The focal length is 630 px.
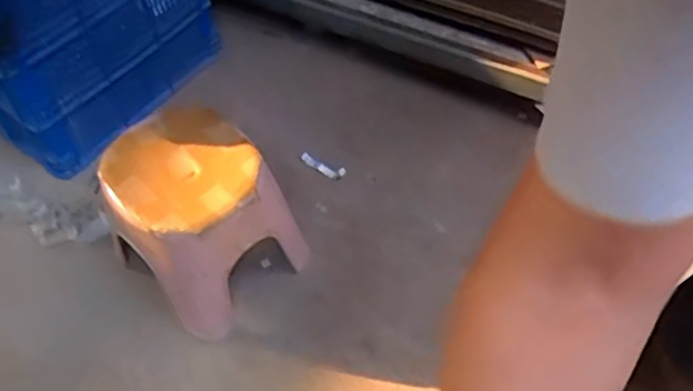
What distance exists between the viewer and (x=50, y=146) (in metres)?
1.384

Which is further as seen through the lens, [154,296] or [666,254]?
[154,296]

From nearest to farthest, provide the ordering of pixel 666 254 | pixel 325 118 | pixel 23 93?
pixel 666 254, pixel 23 93, pixel 325 118

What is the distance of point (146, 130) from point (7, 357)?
1.641 ft

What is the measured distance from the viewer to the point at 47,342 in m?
1.167

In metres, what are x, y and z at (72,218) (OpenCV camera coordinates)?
(-0.590, 0.049, 1.367)

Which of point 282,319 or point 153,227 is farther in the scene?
point 282,319

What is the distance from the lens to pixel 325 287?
125.6cm

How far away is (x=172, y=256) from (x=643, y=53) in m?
0.899

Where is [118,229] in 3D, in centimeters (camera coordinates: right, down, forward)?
(-41.8, 6.2, 116.1)

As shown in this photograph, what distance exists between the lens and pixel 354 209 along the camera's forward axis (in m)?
1.391

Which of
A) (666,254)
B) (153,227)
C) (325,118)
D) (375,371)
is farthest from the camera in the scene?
(325,118)

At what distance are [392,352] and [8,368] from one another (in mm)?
715

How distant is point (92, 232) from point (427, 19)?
0.888 metres

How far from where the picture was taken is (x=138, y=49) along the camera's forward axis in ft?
4.745

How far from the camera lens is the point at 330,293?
4.075 ft

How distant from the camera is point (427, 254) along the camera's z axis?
1.316 meters

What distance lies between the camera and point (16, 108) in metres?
1.293

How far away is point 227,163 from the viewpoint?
3.707ft

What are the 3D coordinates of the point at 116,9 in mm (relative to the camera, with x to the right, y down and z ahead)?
(-492, -397, 1353)

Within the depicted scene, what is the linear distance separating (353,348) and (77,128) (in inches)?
31.12

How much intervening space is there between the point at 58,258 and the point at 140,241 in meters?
0.334
